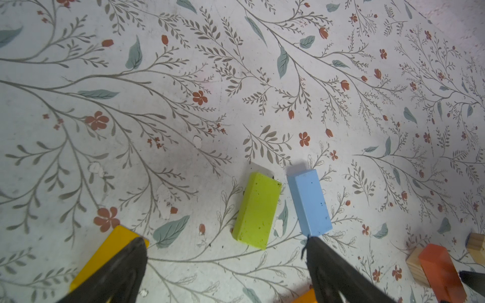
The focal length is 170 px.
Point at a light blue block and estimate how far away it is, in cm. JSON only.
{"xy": [310, 203], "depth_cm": 17.5}
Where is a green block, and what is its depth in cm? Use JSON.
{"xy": [257, 210], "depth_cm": 15.8}
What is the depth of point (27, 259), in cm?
12.0
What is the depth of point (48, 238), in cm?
12.5
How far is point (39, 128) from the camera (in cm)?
13.3
